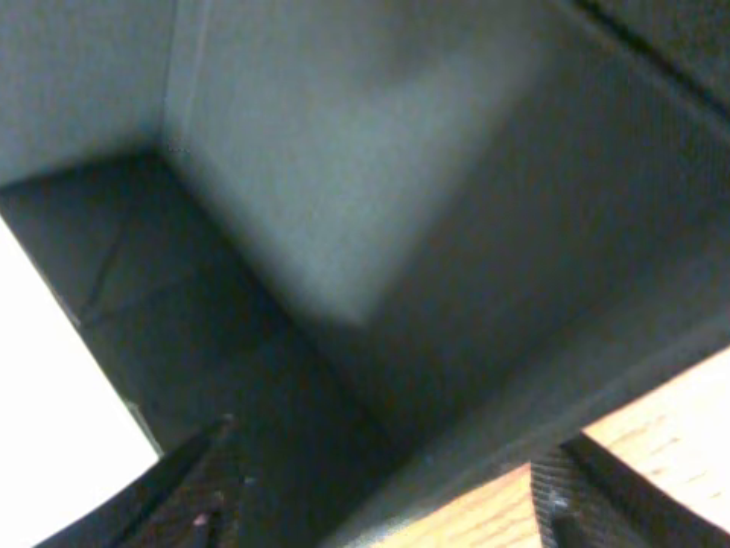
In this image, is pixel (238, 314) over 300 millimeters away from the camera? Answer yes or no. no
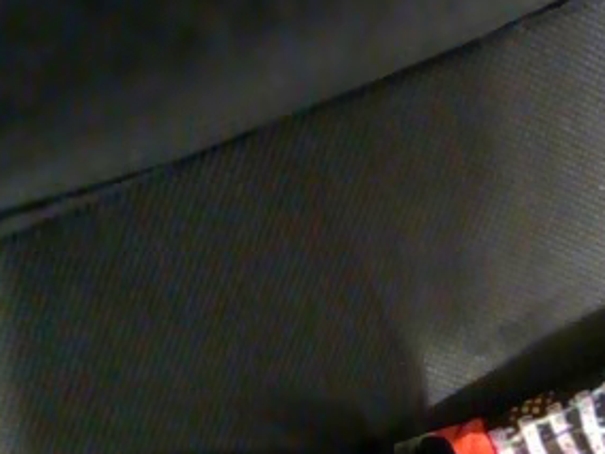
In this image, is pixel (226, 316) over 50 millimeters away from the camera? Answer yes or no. yes
